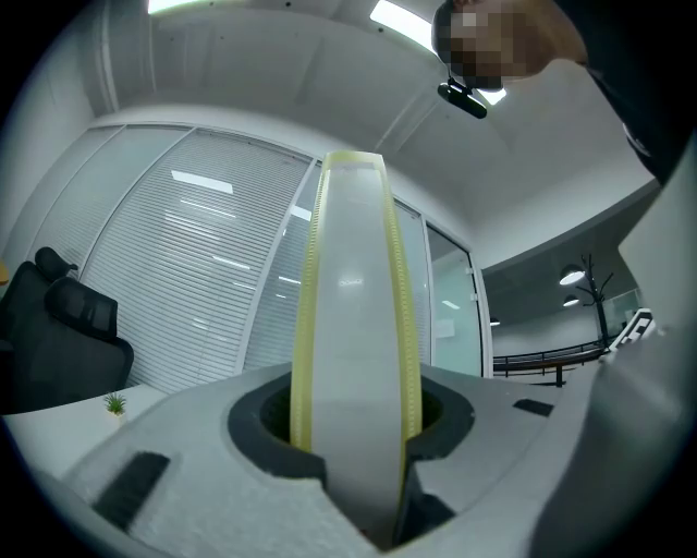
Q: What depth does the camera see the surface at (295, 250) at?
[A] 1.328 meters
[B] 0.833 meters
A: B
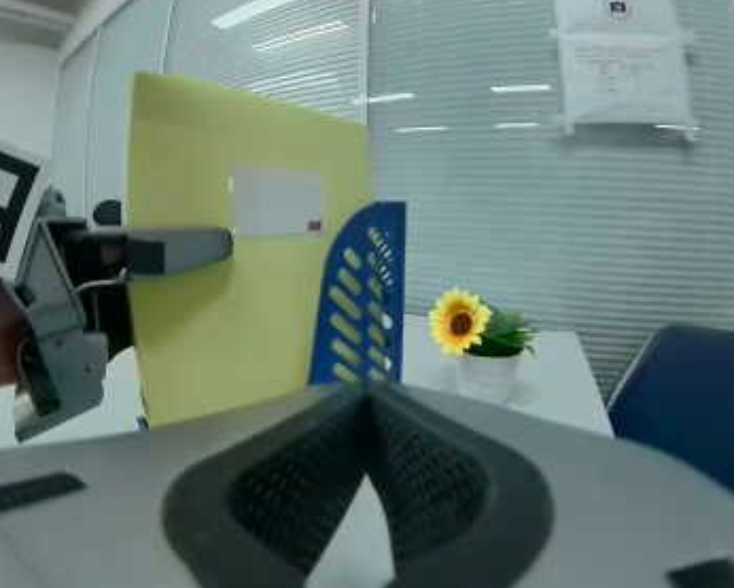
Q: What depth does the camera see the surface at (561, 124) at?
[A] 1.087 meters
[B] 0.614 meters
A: B
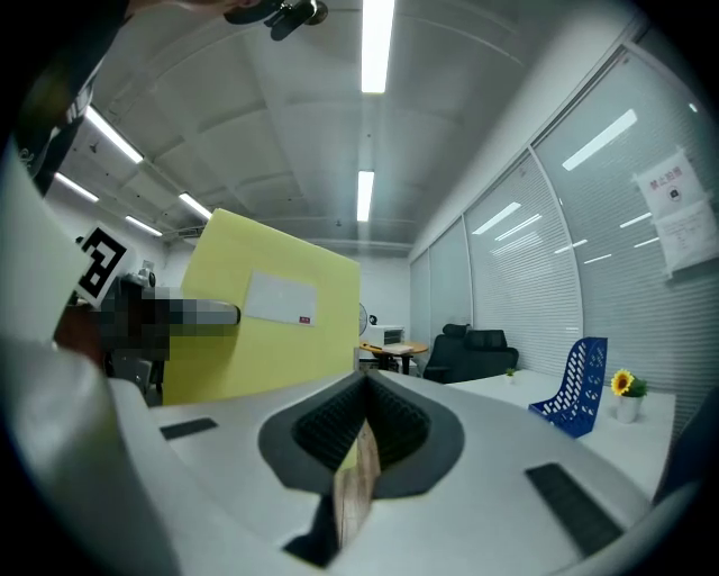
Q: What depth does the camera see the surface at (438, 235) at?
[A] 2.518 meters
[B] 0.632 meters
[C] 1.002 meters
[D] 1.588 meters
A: A
